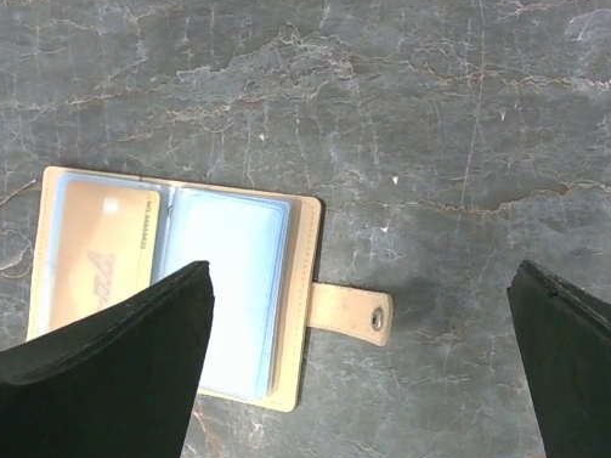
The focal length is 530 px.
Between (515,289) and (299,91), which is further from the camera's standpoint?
(299,91)

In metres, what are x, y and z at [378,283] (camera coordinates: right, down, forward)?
(0.035, 0.026, 0.247)

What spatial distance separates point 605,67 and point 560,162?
46mm

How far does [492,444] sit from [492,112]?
0.490 feet

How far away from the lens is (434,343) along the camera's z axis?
238 millimetres

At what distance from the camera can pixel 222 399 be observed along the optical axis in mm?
273

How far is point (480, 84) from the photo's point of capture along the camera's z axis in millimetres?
233

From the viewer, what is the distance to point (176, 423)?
125 millimetres

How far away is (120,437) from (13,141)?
27.6cm

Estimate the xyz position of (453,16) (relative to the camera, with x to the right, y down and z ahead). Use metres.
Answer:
(0.070, -0.101, 0.238)

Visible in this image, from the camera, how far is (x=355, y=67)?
0.833 ft

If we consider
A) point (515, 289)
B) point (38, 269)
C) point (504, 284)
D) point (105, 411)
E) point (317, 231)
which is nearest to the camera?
point (105, 411)

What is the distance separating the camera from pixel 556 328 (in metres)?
0.108

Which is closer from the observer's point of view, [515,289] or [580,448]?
[580,448]

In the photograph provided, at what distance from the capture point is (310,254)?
0.835 ft

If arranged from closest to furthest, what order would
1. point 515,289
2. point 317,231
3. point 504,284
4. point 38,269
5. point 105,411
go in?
point 105,411 < point 515,289 < point 504,284 < point 317,231 < point 38,269

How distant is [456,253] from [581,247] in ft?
0.178

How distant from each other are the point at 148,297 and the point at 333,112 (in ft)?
0.537

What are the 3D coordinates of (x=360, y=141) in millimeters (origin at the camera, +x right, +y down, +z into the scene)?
(27, -42, 252)

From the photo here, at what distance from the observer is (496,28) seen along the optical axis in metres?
0.231

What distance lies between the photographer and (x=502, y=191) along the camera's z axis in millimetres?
229

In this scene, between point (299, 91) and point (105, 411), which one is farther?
point (299, 91)

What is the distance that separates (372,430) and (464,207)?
0.371ft
